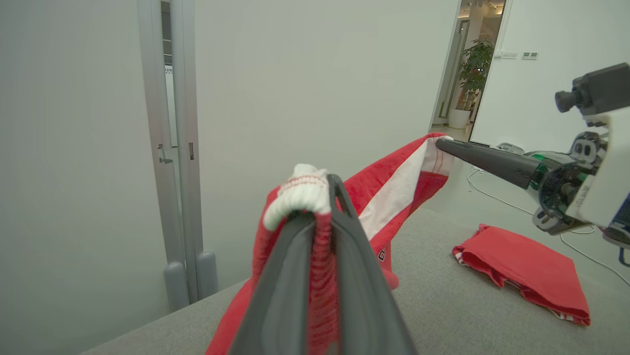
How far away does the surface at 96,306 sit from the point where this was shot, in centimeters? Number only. 43.8
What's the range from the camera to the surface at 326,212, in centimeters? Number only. 7.5
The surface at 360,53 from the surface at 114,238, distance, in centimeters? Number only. 72.8
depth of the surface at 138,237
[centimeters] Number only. 45.7
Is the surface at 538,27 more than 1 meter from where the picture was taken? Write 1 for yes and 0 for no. 1
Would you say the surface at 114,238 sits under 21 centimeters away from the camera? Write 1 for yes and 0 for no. 0
